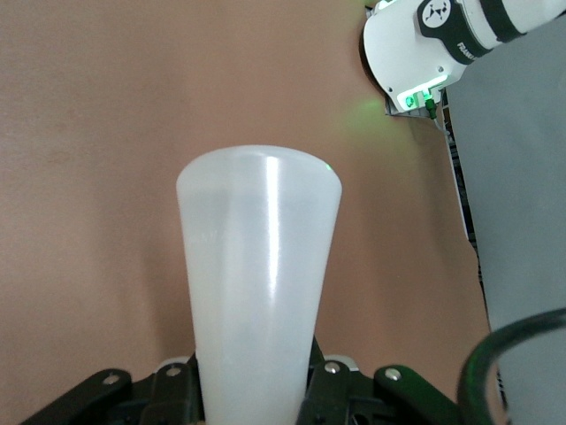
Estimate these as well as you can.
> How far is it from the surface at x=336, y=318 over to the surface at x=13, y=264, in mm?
around 326 mm
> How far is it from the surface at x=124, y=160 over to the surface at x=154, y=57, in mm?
around 107 mm
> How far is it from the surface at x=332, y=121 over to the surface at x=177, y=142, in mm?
around 229 mm
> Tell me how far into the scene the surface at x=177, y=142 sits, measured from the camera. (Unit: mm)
around 322 mm
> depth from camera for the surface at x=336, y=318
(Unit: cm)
around 42.1 cm
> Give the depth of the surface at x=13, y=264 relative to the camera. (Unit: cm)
around 23.4 cm
